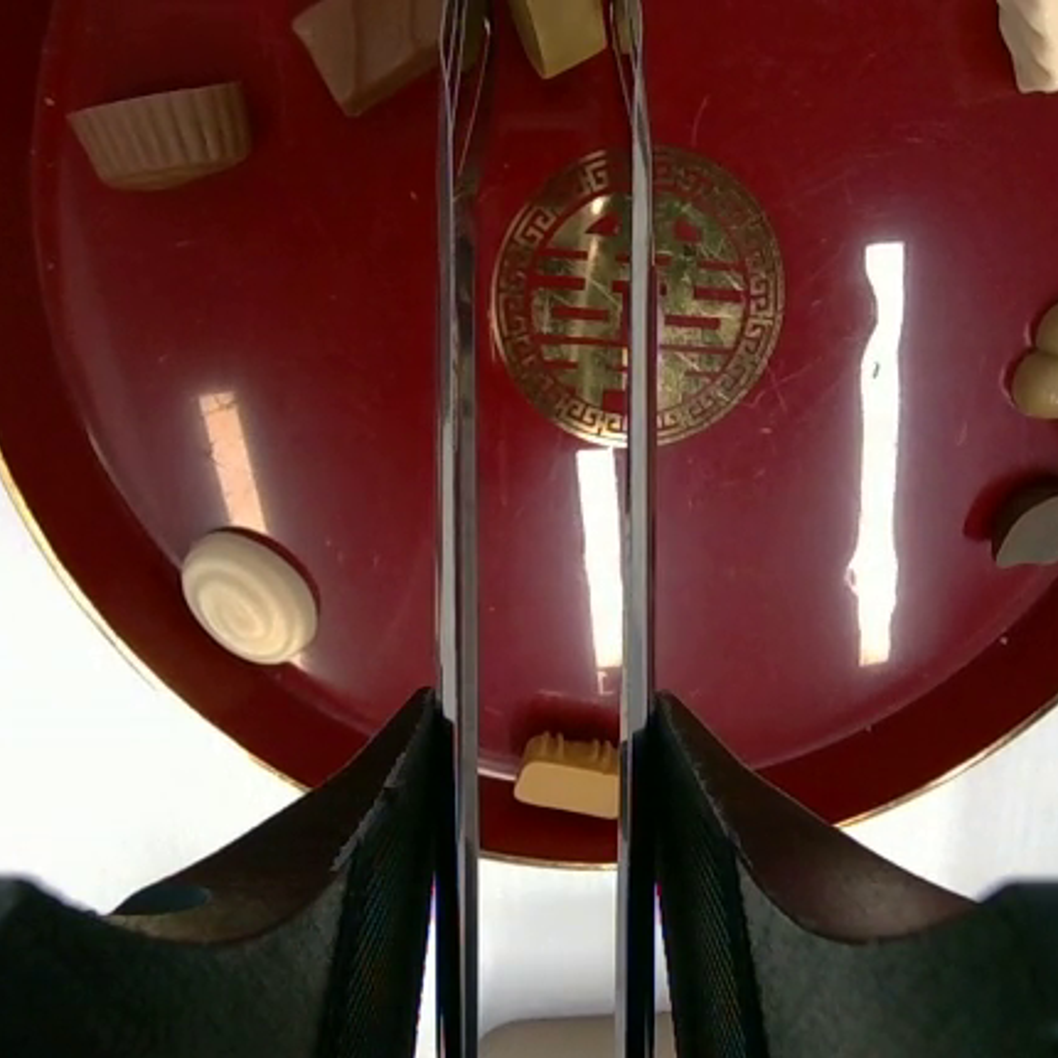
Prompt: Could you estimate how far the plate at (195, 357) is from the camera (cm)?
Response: 23.2 centimetres.

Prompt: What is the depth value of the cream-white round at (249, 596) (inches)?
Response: 9.6 inches.

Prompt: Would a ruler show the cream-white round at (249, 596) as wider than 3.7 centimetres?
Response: No.

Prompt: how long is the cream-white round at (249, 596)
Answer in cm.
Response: 3.8 centimetres.

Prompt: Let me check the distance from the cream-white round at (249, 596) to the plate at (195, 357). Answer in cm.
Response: 6.0 centimetres.

